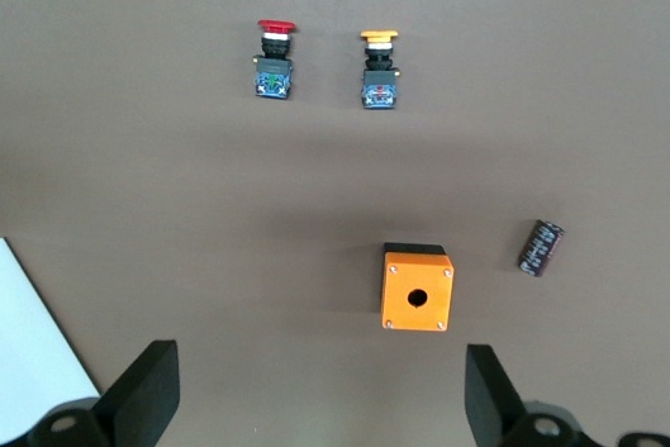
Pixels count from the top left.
Relative to the gripper, how far over to the left or right is the orange box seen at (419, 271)?
1) right: 7.9 centimetres
2) left: 7.9 centimetres
1
what's the forward distance to the orange box from the fingertips along the gripper's axis
1) 75.8 centimetres
2) 35.6 centimetres
2
